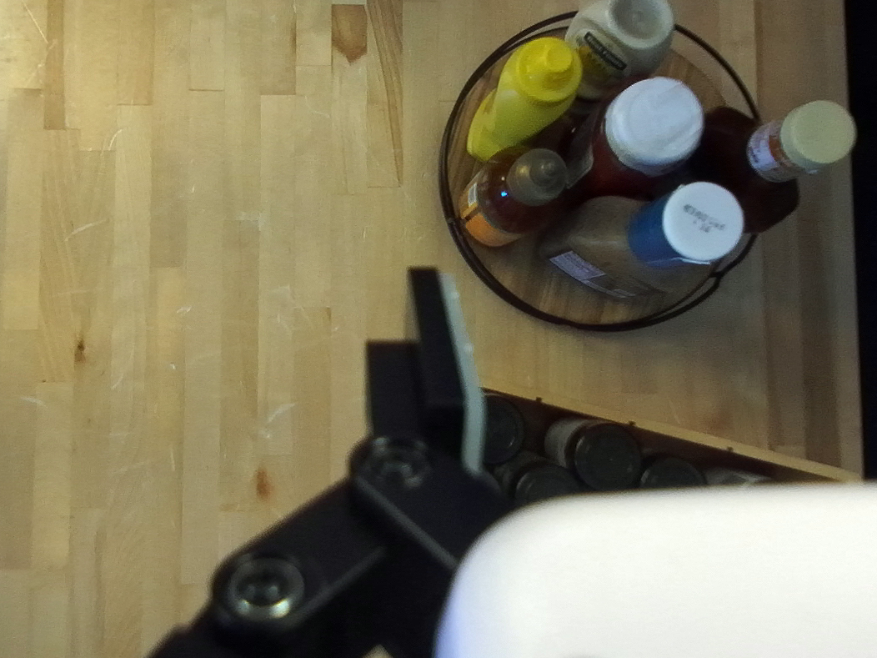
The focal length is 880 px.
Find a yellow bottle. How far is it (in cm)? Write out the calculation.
Position in the image: (539, 77)
Opposite edges: (497, 85), (554, 120)
Size in the image = √((554 − 497)² + (120 − 85)²) = 67 px
Actual size ≈ 4.1 cm
Distance from the camera = focal length × actual size ÷ size in the image = 880 × 4.1 ÷ 67 = 53.9 cm
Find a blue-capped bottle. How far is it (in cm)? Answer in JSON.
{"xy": [634, 248], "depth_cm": 51.0}
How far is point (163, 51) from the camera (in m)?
0.69
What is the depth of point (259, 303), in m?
0.68
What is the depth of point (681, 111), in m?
0.51
